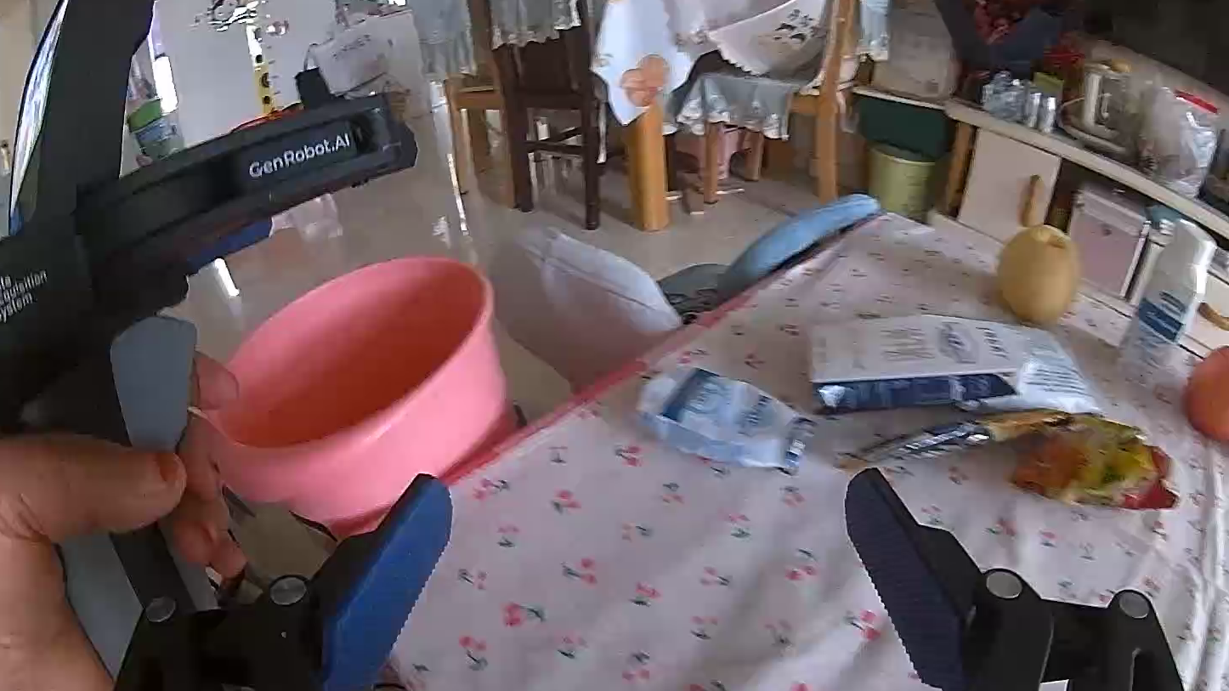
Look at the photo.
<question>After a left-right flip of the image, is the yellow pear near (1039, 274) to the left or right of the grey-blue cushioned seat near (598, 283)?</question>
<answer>Left.</answer>
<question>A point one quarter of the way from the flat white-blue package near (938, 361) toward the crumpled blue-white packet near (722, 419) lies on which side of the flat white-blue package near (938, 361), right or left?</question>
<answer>Left.</answer>
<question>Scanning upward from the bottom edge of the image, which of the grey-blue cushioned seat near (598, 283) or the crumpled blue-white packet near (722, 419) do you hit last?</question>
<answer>The grey-blue cushioned seat.</answer>
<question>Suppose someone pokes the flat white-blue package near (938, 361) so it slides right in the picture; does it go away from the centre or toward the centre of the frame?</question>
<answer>Away from the centre.</answer>
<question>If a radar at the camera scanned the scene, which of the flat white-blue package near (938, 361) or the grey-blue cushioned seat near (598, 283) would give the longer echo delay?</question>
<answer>The grey-blue cushioned seat.</answer>
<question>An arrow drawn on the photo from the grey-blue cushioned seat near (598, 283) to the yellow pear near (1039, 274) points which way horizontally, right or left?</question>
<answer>Right.</answer>
